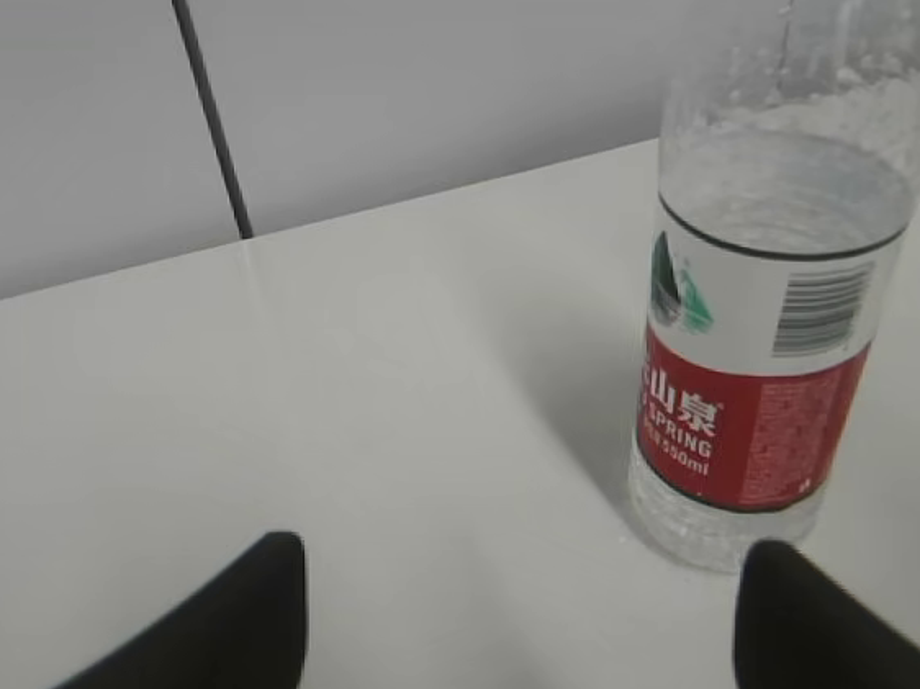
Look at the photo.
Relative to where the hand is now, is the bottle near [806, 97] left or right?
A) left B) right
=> B
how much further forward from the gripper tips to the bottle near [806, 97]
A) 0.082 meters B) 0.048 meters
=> A
